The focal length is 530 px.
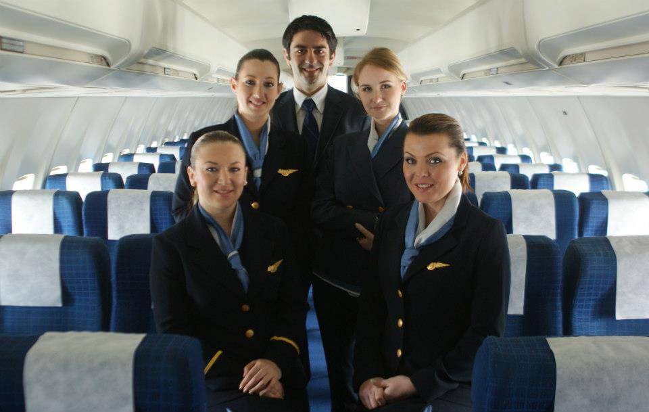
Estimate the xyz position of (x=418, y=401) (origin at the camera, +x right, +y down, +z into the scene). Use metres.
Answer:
(0.33, 0.68, 1.84)

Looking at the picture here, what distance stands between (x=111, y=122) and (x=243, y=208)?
9.86 m

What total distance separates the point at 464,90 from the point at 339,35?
8.25 ft

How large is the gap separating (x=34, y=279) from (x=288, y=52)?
156cm

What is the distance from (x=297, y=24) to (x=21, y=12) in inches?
56.8

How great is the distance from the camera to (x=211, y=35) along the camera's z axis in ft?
24.6

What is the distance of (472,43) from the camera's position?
6246mm

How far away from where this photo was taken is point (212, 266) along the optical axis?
2.00 metres

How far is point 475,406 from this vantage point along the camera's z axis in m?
1.20

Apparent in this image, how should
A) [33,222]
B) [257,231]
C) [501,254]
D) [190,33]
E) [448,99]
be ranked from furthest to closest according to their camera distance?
[448,99] > [190,33] > [33,222] > [257,231] > [501,254]

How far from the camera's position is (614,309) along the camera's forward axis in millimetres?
2104

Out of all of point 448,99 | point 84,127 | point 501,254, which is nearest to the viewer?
point 501,254

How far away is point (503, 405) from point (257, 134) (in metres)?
1.71

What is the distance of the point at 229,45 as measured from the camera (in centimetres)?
890

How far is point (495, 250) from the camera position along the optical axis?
180 centimetres

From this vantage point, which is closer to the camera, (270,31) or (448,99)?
(270,31)

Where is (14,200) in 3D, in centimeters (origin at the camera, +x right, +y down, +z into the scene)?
(-225, -4, 384)

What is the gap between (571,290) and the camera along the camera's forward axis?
7.02ft

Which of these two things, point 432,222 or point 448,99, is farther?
point 448,99

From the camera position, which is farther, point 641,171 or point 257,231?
point 641,171

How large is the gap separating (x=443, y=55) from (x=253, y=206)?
6241mm

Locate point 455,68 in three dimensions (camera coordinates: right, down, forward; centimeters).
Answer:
(189, -198, 761)

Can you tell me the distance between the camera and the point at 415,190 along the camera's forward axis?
1926 millimetres
